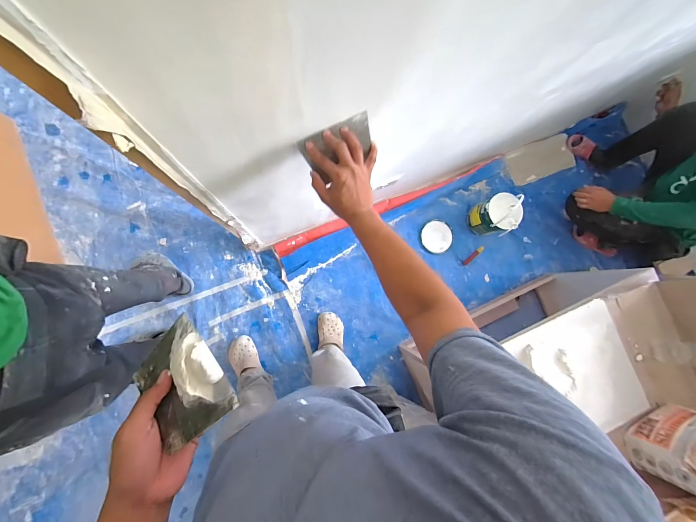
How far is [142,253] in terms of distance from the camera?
1.29 m

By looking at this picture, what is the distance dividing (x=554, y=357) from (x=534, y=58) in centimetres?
87.4

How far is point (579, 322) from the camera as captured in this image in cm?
102.0

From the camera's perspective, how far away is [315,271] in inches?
54.66

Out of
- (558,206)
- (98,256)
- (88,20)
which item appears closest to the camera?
(88,20)

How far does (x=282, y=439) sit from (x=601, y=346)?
3.826 feet

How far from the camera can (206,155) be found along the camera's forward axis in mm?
475

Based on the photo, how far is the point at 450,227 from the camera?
4.843 ft

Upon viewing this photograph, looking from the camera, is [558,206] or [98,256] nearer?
[98,256]

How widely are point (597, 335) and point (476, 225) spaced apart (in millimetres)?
641

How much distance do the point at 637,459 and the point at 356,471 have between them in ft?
4.12

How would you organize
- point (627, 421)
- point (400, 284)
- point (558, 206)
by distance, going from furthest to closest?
point (558, 206), point (627, 421), point (400, 284)

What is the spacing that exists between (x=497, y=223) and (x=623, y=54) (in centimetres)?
65.5

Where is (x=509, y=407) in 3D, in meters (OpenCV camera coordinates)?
(0.127, 0.115, 0.235)

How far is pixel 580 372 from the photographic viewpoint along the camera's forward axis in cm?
105.6

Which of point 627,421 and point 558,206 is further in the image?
point 558,206

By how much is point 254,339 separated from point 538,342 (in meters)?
1.10

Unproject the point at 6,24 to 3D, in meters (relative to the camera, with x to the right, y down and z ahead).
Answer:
(-0.235, -0.162, 0.205)

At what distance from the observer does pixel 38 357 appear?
0.48 m

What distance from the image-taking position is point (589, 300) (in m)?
1.01

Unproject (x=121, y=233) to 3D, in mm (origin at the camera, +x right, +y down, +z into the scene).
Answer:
(-971, -116, 1281)

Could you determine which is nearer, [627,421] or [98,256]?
[627,421]

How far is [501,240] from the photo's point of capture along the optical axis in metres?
1.44
